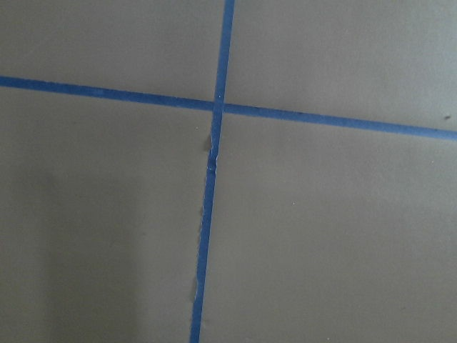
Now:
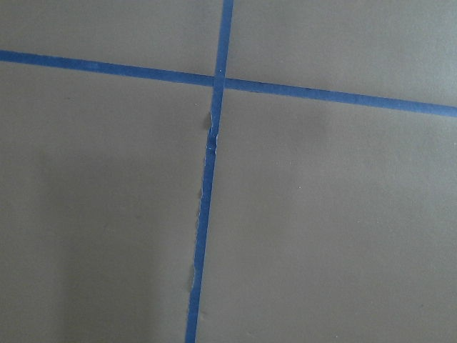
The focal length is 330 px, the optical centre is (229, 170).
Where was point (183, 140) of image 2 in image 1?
[185, 161]
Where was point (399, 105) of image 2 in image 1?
[383, 127]
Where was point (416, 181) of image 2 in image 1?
[398, 196]
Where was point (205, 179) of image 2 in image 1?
[206, 198]
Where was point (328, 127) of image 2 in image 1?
[318, 148]
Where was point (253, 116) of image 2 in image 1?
[250, 139]
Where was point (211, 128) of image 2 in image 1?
[211, 150]
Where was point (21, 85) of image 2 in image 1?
[28, 111]
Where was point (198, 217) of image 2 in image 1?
[199, 233]
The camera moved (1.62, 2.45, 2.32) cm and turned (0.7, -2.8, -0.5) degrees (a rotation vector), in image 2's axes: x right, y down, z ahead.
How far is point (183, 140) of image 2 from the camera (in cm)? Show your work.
Same point in image 1: (185, 161)
Lens distortion: small
Without the rotation = (185, 161) rotated by (-0.7, 2.8, 0.5) degrees = (201, 165)
Parallax in y = 165 − 140 = 25 px
Pixels from centre = 165 − 170 = -5 px
Depth = (focal length × move down − pixels from centre × move ahead) / parallax = (330 × 2.45 − (-5) × 2.32) / 25 = (808.5 − (-11.6)) / 25 = 820.1 / 25 = 32.8 cm
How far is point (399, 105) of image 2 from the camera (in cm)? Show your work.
Same point in image 1: (383, 127)
Lens distortion: small
Without the rotation = (383, 127) rotated by (-0.7, 2.8, 0.5) degrees = (403, 132)
Parallax in y = 132 − 105 = 27 px
Pixels from centre = 132 − 170 = -38 px
Depth = (focal length × move down − pixels from centre × move ahead) / parallax = (330 × 2.45 − (-38) × 2.32) / 27 = (808.5 − (-88.16)) / 27 = 896.66 / 27 = 33.2 cm
